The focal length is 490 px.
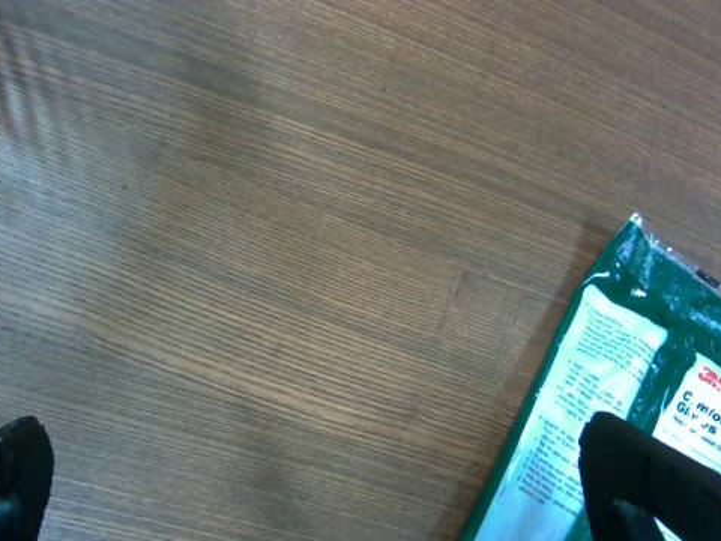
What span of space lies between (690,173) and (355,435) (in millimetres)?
261

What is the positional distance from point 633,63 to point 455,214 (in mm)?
158

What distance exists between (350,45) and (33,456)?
0.793 feet

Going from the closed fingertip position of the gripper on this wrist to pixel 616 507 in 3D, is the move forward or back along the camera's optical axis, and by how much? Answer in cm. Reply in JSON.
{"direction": "back", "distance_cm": 2.0}

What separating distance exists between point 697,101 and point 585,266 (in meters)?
0.140

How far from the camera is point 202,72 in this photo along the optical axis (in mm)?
238

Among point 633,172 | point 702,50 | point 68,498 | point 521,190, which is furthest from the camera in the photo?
point 702,50

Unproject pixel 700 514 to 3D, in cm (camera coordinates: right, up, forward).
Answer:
(4.2, -3.0, 6.3)

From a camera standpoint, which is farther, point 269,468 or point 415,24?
point 415,24

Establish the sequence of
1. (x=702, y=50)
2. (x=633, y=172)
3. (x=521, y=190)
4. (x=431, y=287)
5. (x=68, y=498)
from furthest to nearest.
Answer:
(x=702, y=50), (x=633, y=172), (x=521, y=190), (x=431, y=287), (x=68, y=498)

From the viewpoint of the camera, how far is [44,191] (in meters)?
0.213

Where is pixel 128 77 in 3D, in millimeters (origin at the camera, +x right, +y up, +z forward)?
(-113, 94, 229)

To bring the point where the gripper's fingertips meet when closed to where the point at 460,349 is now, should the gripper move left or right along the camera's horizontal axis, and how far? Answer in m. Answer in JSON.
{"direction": "right", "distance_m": 0.059}

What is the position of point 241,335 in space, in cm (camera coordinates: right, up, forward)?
(-5.7, -3.1, 23.0)

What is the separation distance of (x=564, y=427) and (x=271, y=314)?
0.543 ft

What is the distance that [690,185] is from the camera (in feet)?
1.027

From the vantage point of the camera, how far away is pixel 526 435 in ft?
0.841

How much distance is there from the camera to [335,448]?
0.776 ft

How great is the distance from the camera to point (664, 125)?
313mm

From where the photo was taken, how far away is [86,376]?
8.26 inches

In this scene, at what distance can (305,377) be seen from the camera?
23.6cm

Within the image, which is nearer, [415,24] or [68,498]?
[68,498]

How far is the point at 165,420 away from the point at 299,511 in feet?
0.251

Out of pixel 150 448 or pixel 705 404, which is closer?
pixel 150 448

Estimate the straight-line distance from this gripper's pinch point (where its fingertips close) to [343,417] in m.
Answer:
0.149

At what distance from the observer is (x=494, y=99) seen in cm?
28.2

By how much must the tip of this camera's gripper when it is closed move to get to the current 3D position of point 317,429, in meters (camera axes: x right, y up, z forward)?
(-0.013, -0.043, 0.140)
